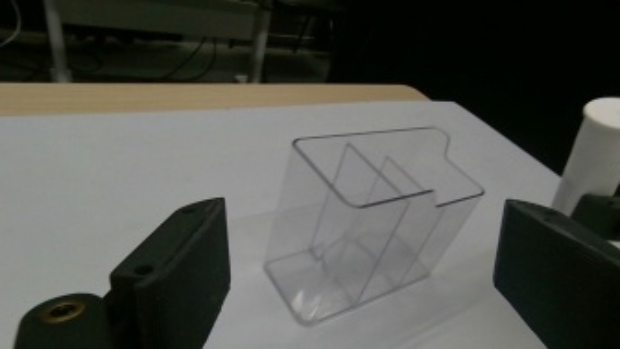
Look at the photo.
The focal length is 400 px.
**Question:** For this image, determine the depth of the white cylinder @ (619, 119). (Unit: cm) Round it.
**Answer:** 17 cm

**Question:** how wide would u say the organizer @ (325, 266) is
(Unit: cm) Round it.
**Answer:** 15 cm

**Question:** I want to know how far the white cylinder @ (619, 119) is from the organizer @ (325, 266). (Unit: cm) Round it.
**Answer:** 15 cm

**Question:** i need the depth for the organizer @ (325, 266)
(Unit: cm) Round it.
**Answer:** 22 cm

